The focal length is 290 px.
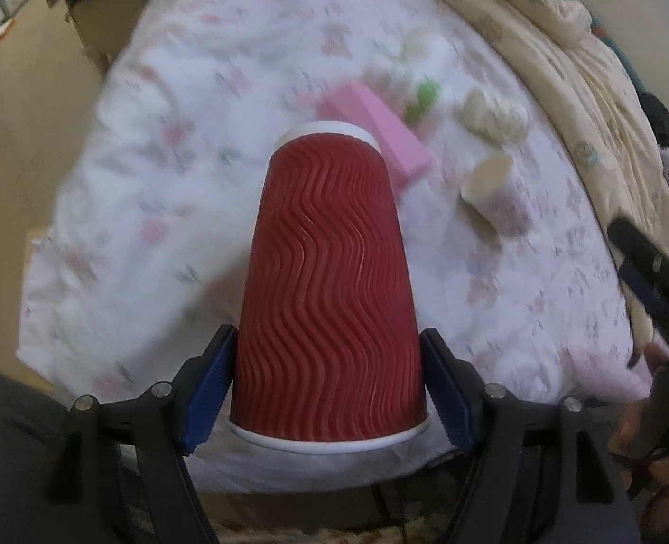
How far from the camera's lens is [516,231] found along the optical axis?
0.254 meters

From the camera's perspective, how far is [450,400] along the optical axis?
77mm

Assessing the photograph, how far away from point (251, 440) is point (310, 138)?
11.3 centimetres

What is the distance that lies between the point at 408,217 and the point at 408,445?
0.668 ft

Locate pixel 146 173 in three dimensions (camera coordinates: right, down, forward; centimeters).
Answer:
(-13.9, -7.1, 17.5)

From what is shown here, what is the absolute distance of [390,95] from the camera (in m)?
0.216

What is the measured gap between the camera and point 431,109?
0.213 metres

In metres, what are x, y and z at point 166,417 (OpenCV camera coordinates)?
(-0.045, 0.040, 0.063)

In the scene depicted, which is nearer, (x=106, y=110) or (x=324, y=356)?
(x=324, y=356)

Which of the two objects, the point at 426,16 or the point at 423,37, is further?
the point at 426,16

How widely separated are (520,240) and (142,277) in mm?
378

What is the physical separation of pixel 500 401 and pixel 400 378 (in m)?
0.032

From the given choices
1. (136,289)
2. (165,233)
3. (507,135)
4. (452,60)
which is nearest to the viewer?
(136,289)

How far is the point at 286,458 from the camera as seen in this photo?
17.8cm

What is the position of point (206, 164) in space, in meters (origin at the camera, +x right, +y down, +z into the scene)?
(-0.102, -0.084, 0.205)

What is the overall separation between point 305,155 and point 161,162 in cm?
15.0

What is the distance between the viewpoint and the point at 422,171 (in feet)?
0.668

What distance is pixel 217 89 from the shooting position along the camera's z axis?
0.204 metres

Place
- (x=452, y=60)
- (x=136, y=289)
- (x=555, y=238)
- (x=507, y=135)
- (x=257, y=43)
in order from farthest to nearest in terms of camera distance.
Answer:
(x=555, y=238), (x=507, y=135), (x=452, y=60), (x=257, y=43), (x=136, y=289)

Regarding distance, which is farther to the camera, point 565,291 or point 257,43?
point 565,291

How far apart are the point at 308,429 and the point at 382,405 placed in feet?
0.072

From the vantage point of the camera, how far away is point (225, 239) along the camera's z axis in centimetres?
19.4

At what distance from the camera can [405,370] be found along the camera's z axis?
8.6 cm
